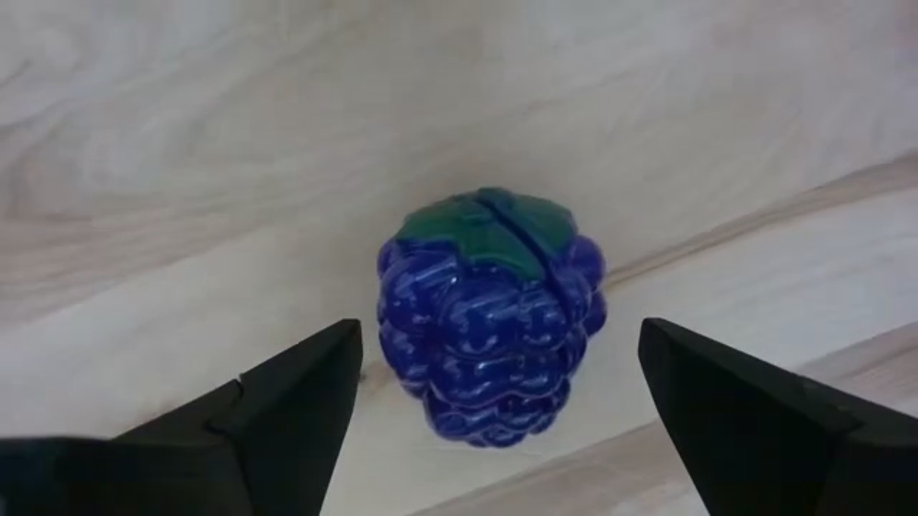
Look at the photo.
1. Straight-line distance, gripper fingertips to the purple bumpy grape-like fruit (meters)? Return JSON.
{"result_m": 0.032}
